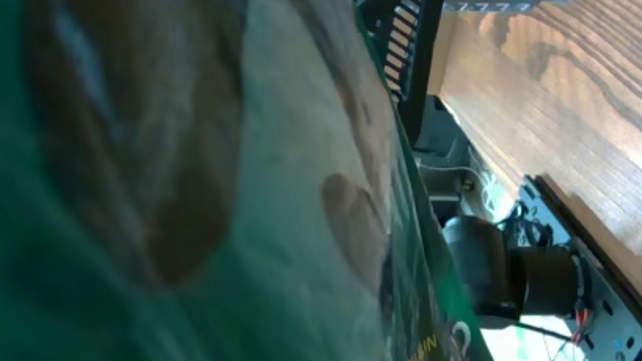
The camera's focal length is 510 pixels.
more remote of the spot at pixel (583, 156) and the spot at pixel (528, 115) = the spot at pixel (528, 115)
the spot at pixel (528, 262) depth (from camera) = 41.0 cm
Euclidean distance the spot at pixel (587, 349) to the spot at pixel (528, 115) = 29.1 cm
true distance the spot at pixel (578, 324) to the spot at pixel (503, 88) = 35.3 cm
d_depth(the spot at pixel (503, 88), the spot at pixel (578, 324)) = 25.3 cm
